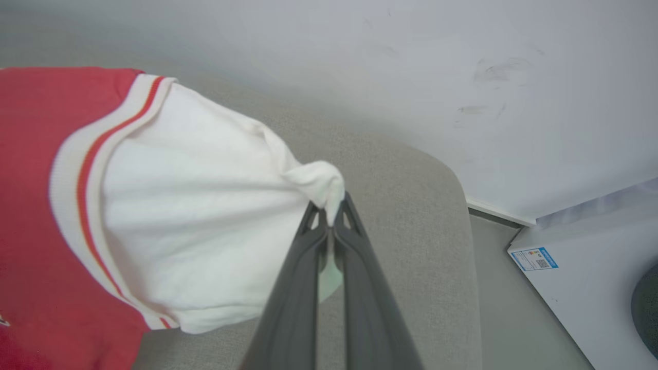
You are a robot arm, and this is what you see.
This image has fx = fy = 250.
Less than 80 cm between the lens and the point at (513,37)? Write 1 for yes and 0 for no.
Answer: 1
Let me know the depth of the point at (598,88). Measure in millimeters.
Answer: approx. 408 mm
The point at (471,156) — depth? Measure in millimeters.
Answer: approx. 607 mm
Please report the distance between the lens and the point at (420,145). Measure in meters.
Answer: approx. 0.606 m
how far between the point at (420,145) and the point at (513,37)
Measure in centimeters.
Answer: approx. 27.5 cm
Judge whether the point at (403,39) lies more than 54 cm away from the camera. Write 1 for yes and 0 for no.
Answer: 0
